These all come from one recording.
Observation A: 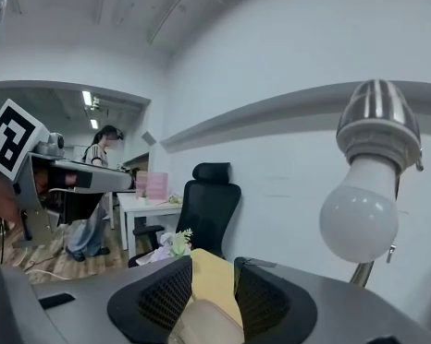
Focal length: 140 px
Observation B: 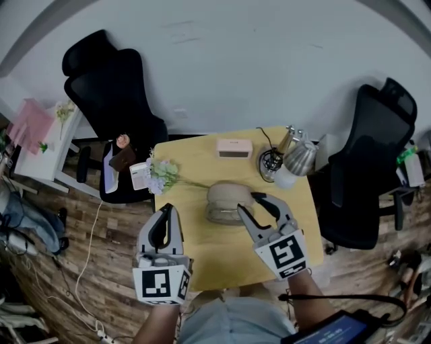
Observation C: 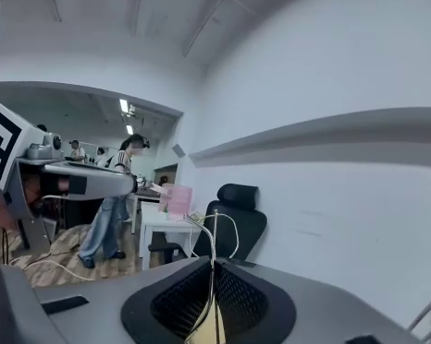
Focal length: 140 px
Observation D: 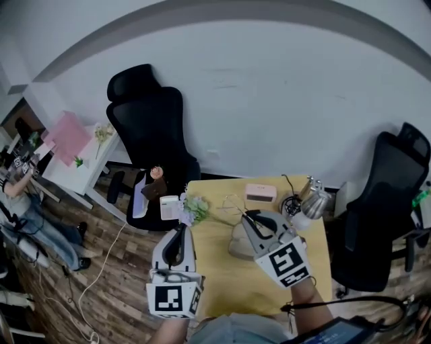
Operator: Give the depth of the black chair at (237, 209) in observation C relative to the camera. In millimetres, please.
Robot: 929 mm
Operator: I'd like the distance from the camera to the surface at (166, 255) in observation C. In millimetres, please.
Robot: 867 mm
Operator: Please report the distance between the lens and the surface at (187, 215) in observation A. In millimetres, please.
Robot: 1054 mm
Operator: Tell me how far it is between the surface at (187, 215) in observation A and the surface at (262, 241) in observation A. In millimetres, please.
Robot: 599 mm
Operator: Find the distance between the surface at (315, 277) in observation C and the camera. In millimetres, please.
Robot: 457 mm
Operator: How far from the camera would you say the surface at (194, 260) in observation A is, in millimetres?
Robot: 432 mm
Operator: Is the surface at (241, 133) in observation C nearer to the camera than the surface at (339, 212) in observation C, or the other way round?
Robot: the surface at (339, 212) in observation C
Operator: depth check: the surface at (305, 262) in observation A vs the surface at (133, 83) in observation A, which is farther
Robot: the surface at (133, 83) in observation A
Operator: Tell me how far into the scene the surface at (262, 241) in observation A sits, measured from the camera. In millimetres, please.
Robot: 760 mm
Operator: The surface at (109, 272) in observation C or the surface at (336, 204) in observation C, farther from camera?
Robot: the surface at (109, 272) in observation C
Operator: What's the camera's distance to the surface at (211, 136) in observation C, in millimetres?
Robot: 1401 mm
